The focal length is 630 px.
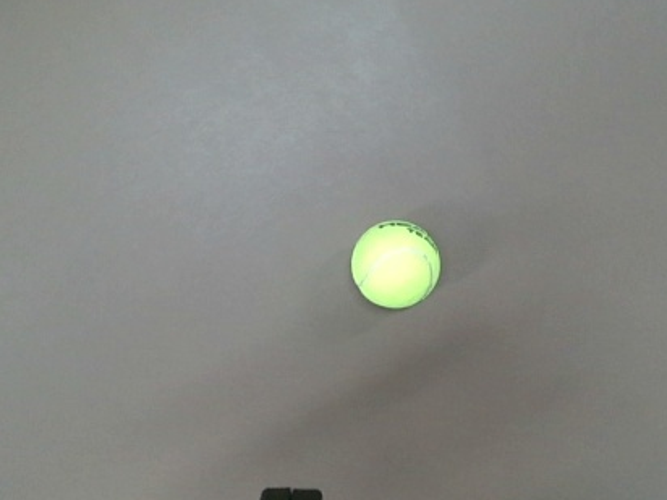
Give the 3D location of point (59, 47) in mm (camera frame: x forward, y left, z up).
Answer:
(505, 218, 161)

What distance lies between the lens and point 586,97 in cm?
50.8

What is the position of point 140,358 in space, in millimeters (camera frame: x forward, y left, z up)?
(540, 168, -95)

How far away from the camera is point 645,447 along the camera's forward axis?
0.552 metres

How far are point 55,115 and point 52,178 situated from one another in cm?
5.1

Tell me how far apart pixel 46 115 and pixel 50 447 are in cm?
29.1

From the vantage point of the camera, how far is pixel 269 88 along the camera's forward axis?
509 millimetres

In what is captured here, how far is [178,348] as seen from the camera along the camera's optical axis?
539 mm

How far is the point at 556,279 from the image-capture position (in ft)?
1.731

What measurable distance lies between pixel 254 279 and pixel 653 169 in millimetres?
340

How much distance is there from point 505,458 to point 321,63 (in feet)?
1.237

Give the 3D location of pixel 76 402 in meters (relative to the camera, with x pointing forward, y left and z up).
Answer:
(0.546, 0.228, -0.135)

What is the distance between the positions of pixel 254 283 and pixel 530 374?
25.1cm

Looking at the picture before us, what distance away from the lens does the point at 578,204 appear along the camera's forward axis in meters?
0.519

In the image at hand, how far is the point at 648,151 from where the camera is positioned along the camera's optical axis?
20.21 inches

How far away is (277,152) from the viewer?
515 millimetres

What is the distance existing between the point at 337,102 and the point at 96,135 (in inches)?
7.77

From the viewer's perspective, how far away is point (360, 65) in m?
0.506
